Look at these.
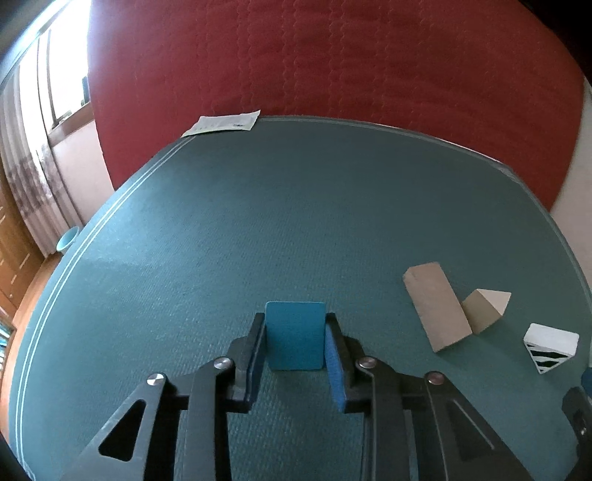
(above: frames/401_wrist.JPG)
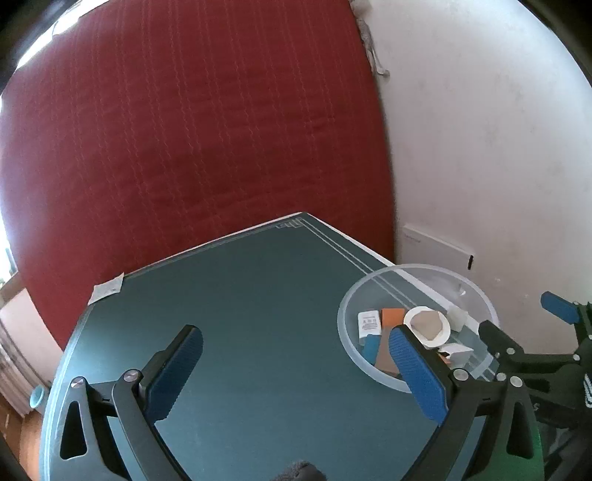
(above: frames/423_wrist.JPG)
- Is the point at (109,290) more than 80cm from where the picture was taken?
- no
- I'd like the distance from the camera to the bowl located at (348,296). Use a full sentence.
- The bowl located at (348,296) sits 28.3cm from the camera.
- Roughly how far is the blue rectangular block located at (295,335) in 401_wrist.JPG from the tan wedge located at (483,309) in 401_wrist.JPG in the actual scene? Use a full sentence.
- The straight-line distance between the blue rectangular block located at (295,335) in 401_wrist.JPG and the tan wedge located at (483,309) in 401_wrist.JPG is 11.8cm.
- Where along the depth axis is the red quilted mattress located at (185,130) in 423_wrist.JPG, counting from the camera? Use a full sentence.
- The image puts the red quilted mattress located at (185,130) in 423_wrist.JPG at a depth of 53.4cm.
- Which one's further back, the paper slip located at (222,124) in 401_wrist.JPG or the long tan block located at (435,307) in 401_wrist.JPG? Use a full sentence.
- Looking at the paper slip located at (222,124) in 401_wrist.JPG and the long tan block located at (435,307) in 401_wrist.JPG, the one further back is the paper slip.
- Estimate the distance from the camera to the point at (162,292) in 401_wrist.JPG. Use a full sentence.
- The point at (162,292) in 401_wrist.JPG lies at roughly 14.0cm from the camera.
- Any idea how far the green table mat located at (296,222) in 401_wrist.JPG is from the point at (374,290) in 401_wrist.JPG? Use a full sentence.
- The vector from the green table mat located at (296,222) in 401_wrist.JPG to the point at (374,290) in 401_wrist.JPG has a length of 8.3cm.
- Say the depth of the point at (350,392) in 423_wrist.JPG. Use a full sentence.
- The z-distance from the camera to the point at (350,392) in 423_wrist.JPG is 19.7cm.
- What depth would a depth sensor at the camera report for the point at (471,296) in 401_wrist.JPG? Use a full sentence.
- The estimated depth of the point at (471,296) in 401_wrist.JPG from the camera is 11.3cm.
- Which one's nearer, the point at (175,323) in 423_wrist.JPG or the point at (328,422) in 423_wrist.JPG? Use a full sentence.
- Between the point at (328,422) in 423_wrist.JPG and the point at (175,323) in 423_wrist.JPG, the nearer to the camera turns out to be the point at (328,422) in 423_wrist.JPG.
